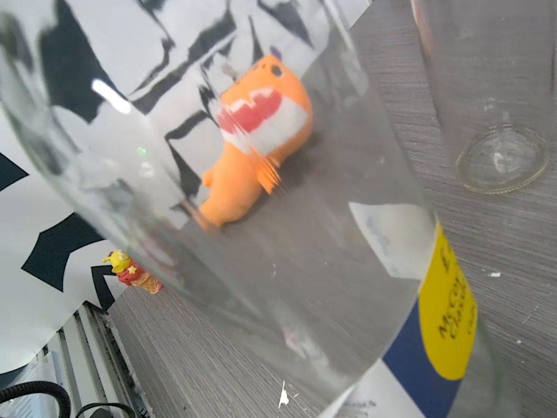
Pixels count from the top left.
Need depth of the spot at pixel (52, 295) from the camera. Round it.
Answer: Looks like 51cm.
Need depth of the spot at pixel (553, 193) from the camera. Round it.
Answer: Looks like 24cm.
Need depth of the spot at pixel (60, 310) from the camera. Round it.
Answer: Looks like 52cm.
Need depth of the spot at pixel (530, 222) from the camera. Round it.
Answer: Looks like 24cm.
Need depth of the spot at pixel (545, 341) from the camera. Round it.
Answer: Looks like 19cm.
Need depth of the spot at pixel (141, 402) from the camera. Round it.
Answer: Looks like 34cm.
